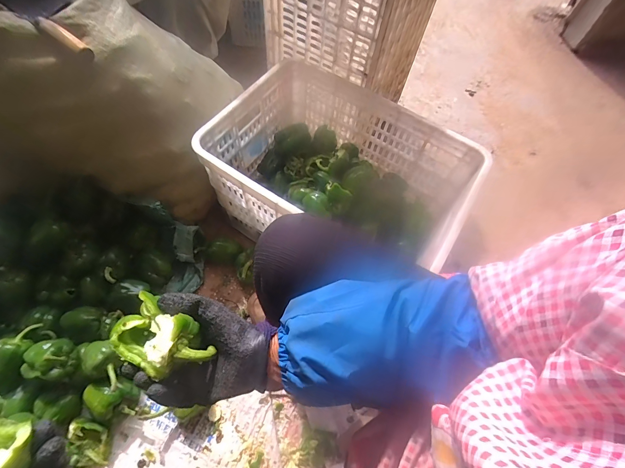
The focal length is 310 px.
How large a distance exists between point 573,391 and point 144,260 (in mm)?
773

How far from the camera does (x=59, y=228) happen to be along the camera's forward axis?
62.6 centimetres

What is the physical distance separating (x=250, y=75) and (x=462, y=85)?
0.820 m

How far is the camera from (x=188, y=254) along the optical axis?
0.754 metres

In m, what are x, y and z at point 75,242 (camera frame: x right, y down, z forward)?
(-0.496, 0.018, 0.648)

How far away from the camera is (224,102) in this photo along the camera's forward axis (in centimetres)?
72.5

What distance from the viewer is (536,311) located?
204 millimetres

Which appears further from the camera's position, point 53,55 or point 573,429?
point 53,55

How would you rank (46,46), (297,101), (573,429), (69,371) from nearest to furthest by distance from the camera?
(573,429) → (46,46) → (69,371) → (297,101)

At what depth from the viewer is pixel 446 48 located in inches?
49.50

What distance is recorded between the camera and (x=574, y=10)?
5.295 ft

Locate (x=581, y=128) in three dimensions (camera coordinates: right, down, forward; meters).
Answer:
(0.937, -0.366, 1.076)

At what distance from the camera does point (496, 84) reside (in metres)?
1.163

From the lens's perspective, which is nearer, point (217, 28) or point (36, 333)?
point (36, 333)

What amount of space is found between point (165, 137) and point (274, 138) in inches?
11.82

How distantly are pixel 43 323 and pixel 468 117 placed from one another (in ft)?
4.381

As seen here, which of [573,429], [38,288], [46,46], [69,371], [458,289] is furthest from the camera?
[38,288]

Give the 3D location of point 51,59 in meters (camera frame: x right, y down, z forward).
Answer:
(-0.409, -0.274, 0.485)

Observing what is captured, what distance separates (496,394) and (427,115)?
107.0 centimetres

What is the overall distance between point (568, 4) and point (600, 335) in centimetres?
224.1

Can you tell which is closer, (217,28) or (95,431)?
(95,431)

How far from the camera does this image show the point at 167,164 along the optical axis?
2.173ft

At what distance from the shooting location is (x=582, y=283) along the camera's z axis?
0.586ft
